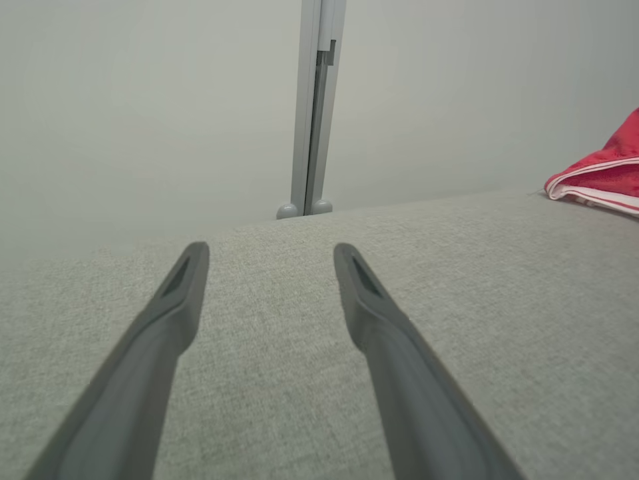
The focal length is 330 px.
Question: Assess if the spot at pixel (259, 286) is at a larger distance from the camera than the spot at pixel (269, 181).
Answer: nope

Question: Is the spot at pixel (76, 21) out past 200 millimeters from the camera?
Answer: yep

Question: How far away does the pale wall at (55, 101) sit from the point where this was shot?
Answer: 367 millimeters from the camera.

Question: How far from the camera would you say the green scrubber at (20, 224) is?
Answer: I don't see the green scrubber anywhere in the frame.

